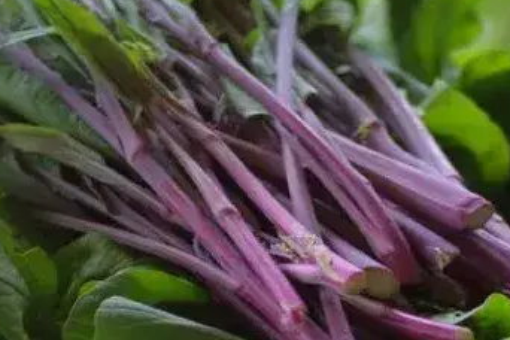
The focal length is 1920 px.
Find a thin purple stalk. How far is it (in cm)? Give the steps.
Pixel: (240, 233)
Opposite edges: (163, 128), (301, 318)
Span in pixels = √((301 − 163)² + (318 − 128)²) = 235 px
True span ≈ 9.5 cm
Depth = focal length × true span / span in pixels = 1920 × 9.5 / 235 = 77.6 cm
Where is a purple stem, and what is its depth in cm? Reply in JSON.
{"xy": [272, 105], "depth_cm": 82.3}
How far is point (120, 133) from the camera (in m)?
0.816
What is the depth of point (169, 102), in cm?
81.9
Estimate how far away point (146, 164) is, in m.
0.808
